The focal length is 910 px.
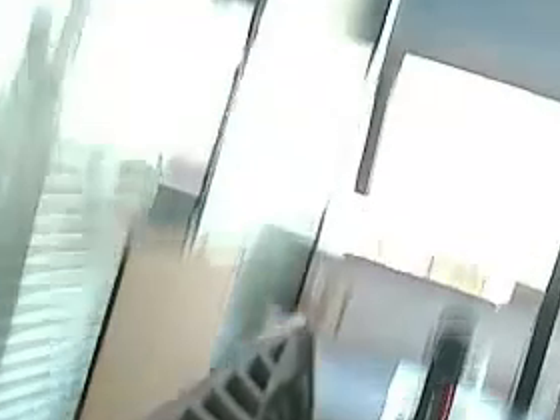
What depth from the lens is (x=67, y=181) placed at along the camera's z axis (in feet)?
3.950

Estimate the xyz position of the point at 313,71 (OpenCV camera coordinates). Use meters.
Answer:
(0.064, -0.272, 1.761)

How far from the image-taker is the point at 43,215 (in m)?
1.176

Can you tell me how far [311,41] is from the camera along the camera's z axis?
171.8cm

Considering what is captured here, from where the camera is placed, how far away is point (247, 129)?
5.176 feet

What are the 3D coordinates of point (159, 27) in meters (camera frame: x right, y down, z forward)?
(-0.171, -0.260, 1.296)

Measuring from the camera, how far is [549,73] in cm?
216.1

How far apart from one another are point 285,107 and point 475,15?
2.451 feet

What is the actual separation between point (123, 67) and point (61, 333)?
375 millimetres

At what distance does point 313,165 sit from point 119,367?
623 millimetres

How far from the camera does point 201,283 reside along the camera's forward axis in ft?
5.167

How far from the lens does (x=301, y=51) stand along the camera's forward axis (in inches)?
66.60

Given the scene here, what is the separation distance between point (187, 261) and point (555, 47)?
1.147 meters

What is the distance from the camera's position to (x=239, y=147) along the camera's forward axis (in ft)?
5.160

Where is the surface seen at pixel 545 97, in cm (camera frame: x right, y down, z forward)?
(64.6, -27.5, 216.1)

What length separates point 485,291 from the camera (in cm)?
217.0
